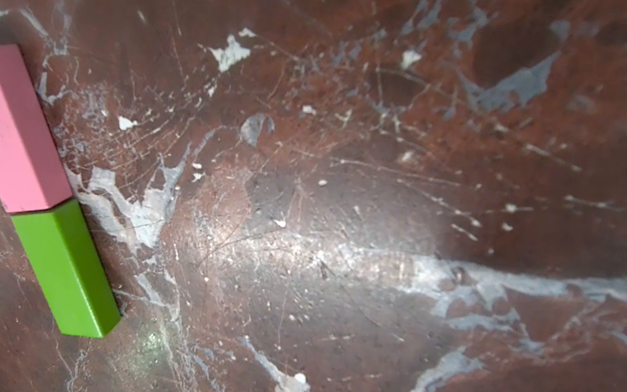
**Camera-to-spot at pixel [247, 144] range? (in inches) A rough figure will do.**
Roughly 5 inches.

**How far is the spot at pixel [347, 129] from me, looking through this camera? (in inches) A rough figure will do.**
Roughly 5 inches.

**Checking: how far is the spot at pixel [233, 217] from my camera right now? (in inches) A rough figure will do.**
Roughly 6 inches.

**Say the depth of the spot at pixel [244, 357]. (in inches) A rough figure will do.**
Roughly 7 inches.

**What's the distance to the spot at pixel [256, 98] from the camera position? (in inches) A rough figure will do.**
Roughly 5 inches.

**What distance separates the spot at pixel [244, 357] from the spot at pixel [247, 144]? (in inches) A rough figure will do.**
Roughly 4 inches.

